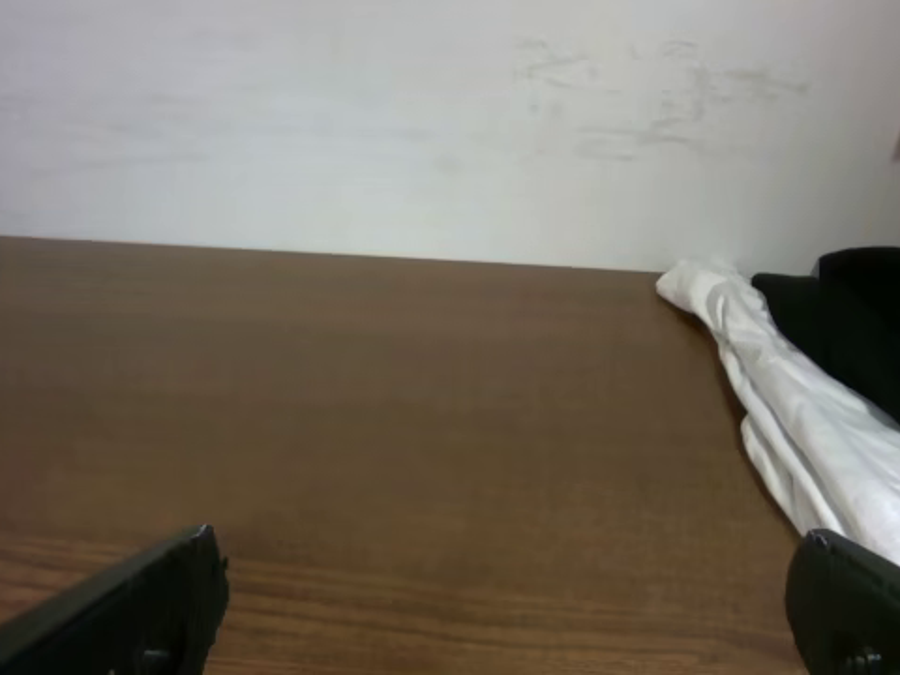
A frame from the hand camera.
To line the gripper up with the white cloth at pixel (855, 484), it needs to move 0.179 m right.
The distance from the camera to the white cloth is 0.312 m.
